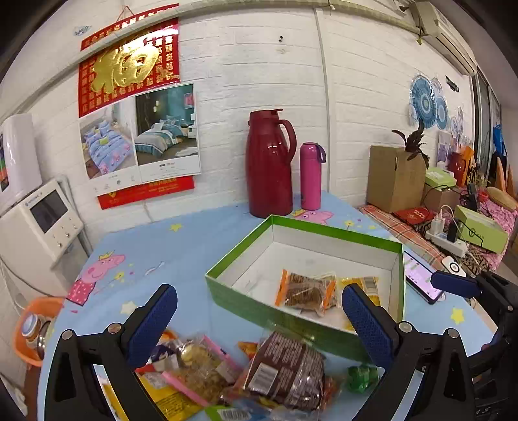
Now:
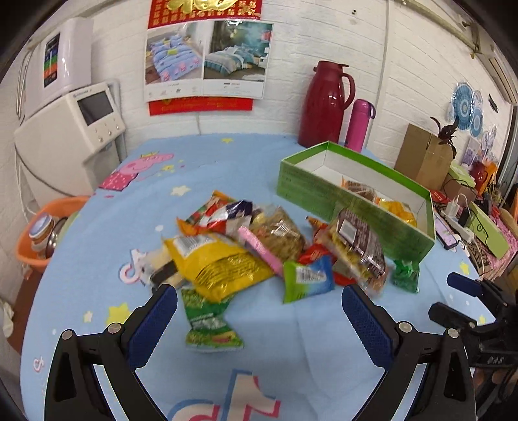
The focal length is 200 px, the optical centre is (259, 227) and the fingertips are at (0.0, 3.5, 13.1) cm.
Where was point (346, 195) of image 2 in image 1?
[277, 312]
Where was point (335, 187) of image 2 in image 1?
[263, 304]
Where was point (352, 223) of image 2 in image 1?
[274, 362]
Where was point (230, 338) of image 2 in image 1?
out of view
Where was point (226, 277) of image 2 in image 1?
out of view
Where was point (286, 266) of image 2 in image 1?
[209, 408]
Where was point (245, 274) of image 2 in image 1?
[175, 414]
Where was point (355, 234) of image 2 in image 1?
[274, 380]
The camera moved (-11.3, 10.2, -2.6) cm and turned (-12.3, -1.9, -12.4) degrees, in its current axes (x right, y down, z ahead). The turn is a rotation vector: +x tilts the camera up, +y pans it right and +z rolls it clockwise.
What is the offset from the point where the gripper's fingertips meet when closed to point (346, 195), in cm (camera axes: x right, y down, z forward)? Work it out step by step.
Match in image 1: (277, 312)
Lens distortion: too large to triangulate
Depth ~ 26.8 cm
Right of the camera ~ 12.5 cm
Down from the camera ~ -4.6 cm
From the fingertips = (right, down, depth) - fingertips = (12.5, -4.6, 26.8) - (0.0, 3.5, 13.1) = (12.5, -8.1, 13.7) cm
Would the fingertips close on that exact spot? no
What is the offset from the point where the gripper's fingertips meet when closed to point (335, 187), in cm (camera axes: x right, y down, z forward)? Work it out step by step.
Match in image 1: (263, 304)
Lens distortion: too large to triangulate
Depth ~ 27.2 cm
Right of the camera ~ 11.1 cm
Down from the camera ~ -5.9 cm
From the fingertips = (right, down, depth) - fingertips = (11.1, -5.9, 27.2) - (0.0, 3.5, 13.1) = (11.1, -9.4, 14.1) cm
Would the fingertips close on that exact spot? no
